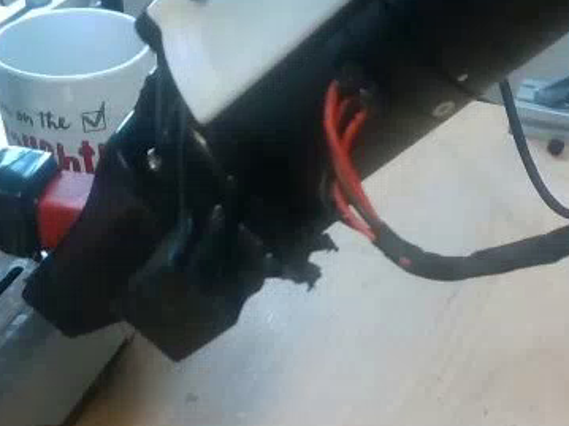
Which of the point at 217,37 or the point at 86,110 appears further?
the point at 86,110

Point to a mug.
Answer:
(65, 75)

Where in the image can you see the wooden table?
(469, 399)

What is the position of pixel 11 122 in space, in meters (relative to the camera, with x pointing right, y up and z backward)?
(-0.135, 0.044, -0.493)

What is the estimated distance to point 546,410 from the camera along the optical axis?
41.3 cm

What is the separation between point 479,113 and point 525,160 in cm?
7.7

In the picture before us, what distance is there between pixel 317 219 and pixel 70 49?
0.970 ft

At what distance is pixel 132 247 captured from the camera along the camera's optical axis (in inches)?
10.88

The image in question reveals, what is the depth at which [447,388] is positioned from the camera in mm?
424

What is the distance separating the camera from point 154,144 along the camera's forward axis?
269 mm

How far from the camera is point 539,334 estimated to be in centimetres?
45.4

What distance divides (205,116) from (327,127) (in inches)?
1.28

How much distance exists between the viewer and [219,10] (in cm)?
25.7

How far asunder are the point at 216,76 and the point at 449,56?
6.1 cm

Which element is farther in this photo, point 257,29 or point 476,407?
point 476,407

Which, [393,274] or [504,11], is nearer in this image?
[504,11]

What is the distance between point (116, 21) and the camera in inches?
20.69

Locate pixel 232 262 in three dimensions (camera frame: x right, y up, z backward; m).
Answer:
(-0.015, -0.014, -0.274)

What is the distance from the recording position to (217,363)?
17.27 inches
